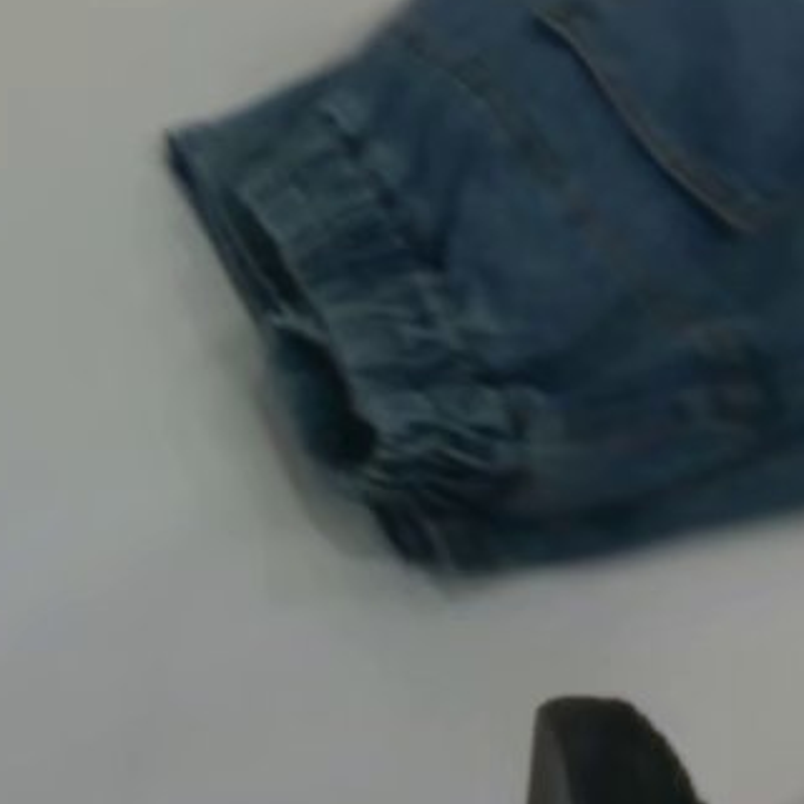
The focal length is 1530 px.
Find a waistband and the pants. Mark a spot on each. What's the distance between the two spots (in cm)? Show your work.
Waistband: at (368, 325), depth ≈ 48.7 cm
Pants: at (621, 249), depth ≈ 51.0 cm
Gap across the image ≈ 9.0 cm
Depth gap = 51.0 − 48.7 = 2.3 cm
Straight-line distance = √(gap across the image² + depth gap²) = √(9.0² + 2.3²) = 9.3 cm
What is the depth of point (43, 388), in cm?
51.7
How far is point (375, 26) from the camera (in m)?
0.61
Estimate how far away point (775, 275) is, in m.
0.50
